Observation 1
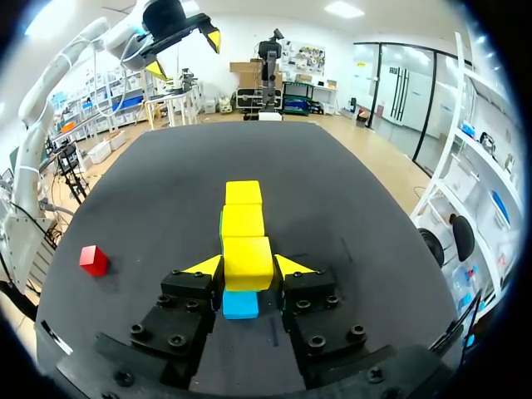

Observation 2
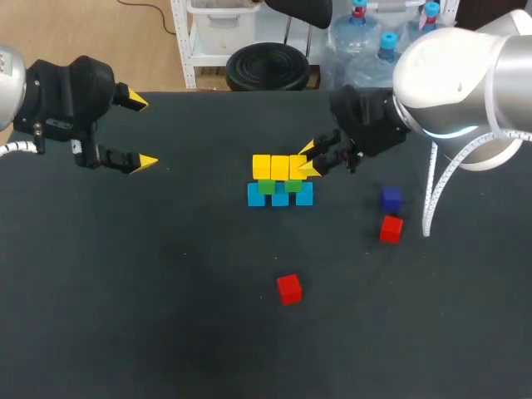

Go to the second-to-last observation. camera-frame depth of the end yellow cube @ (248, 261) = 9.8 cm
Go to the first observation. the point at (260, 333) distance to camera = 12.8 cm
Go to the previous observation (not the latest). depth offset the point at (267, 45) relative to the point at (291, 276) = 157.1 cm
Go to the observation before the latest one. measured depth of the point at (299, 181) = 31.7 cm
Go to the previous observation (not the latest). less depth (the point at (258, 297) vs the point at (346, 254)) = the point at (258, 297)
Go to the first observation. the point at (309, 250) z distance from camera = 20.5 cm
